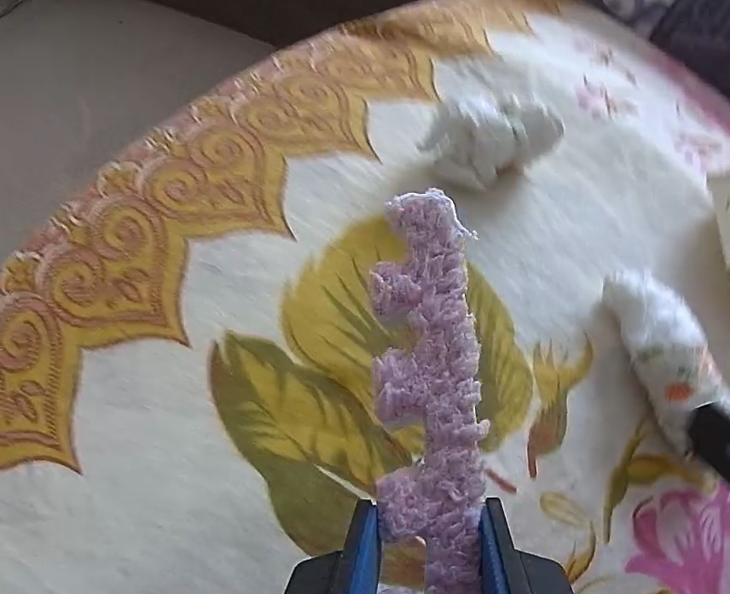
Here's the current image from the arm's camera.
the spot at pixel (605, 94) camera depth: 11.6 inches
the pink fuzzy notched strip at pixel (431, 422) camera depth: 4.7 inches
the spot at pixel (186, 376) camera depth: 7.1 inches
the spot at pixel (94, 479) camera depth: 6.2 inches
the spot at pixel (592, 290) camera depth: 8.7 inches
